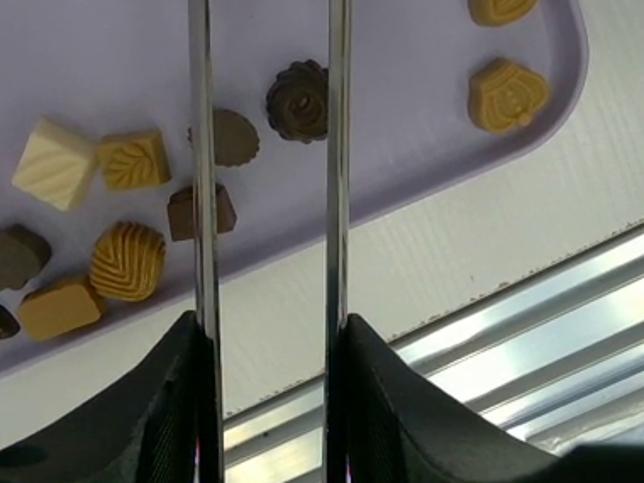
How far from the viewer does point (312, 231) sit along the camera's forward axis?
263mm

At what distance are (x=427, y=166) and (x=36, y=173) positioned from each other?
0.147 meters

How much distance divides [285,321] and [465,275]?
3.05 inches

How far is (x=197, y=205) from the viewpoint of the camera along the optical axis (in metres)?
0.247

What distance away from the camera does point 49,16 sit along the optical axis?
235 millimetres

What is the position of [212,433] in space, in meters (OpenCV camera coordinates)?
(-0.022, 0.038, 0.132)

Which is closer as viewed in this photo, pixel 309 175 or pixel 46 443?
pixel 46 443

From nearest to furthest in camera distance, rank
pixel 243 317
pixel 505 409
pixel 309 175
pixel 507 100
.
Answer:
pixel 507 100, pixel 309 175, pixel 243 317, pixel 505 409

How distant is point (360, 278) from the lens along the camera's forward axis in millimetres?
278

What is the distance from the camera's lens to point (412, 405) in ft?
0.310

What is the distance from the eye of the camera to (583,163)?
0.871 feet

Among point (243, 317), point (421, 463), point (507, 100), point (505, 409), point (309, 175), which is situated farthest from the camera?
point (505, 409)

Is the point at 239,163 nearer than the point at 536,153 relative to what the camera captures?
Yes

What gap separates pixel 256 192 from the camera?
260 mm

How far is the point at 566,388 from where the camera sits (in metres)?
0.300

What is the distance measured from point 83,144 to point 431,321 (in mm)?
158

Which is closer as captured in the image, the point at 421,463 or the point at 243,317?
the point at 421,463

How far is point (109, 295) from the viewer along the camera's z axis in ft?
0.833

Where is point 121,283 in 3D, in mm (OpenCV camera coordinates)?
(-77, 16, 251)

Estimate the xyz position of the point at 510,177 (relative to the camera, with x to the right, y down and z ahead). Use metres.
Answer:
(0.074, -0.025, 0.266)

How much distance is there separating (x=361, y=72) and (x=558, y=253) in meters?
0.111

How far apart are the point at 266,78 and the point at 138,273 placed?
0.088m

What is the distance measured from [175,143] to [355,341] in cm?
15.0
